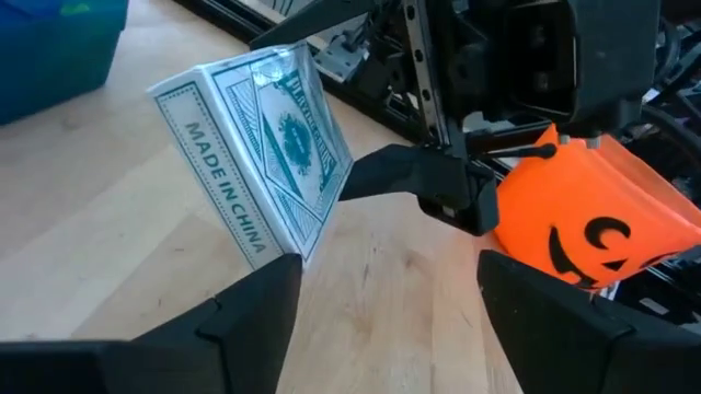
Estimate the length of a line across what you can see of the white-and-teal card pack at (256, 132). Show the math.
Actual size: about 6.3 cm
Opposite edges: (224, 60), (311, 254)
Size in pixels = sqrt((311 - 224)^2 + (254 - 60)^2) = 213 px
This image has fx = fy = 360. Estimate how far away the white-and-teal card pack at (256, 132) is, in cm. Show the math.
Distance from the camera = focal length * actual size / size in pixels = 360 * 6.3 / 213 = 10.6 cm
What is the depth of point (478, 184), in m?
0.17
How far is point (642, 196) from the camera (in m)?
0.28
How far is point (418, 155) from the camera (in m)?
0.17
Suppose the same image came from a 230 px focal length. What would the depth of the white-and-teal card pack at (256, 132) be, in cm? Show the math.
Distance from the camera = focal length * actual size / size in pixels = 230 * 6.3 / 213 = 6.8 cm
